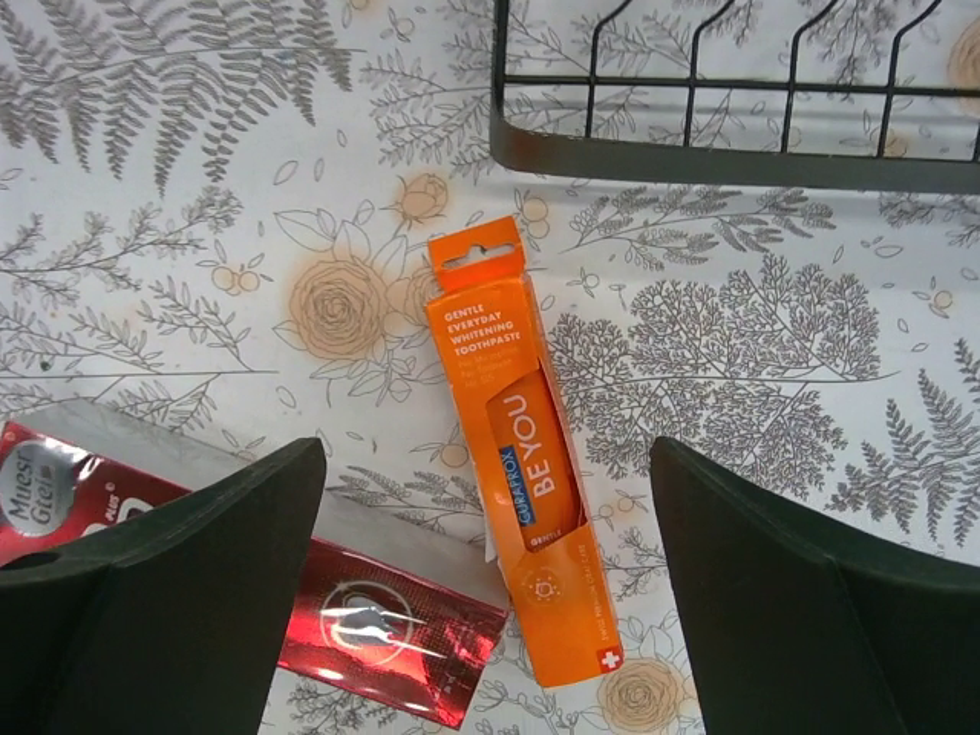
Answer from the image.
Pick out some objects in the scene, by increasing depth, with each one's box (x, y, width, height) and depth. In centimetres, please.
- black wire rack: [490, 0, 490, 194], 18.4 cm
- orange toothpaste box: [427, 217, 196, 469], 22.0 cm
- red toothpaste box: [0, 400, 508, 329], 22.4 cm

